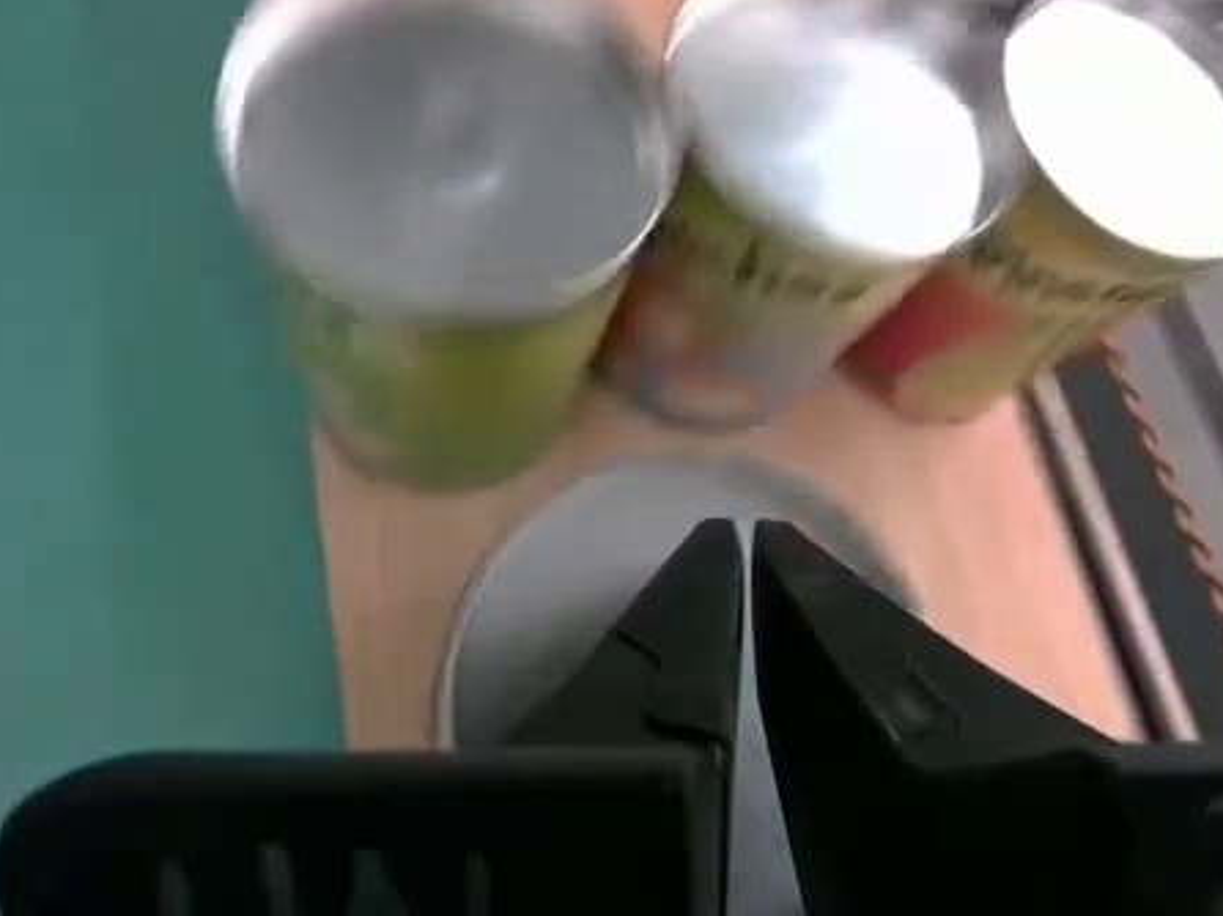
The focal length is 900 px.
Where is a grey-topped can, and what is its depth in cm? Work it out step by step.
Location: (448, 152)
Edge pixels: (276, 268), (665, 120)
Span in pixels = √((665 - 276)² + (268 - 120)²) = 416 px
Actual span ≈ 6.0 cm
Distance from the camera = focal length · actual span / span in pixels = 900 · 6.0 / 416 = 13.0 cm
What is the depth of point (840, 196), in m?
0.14
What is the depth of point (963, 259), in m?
0.18
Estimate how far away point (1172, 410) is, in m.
1.36
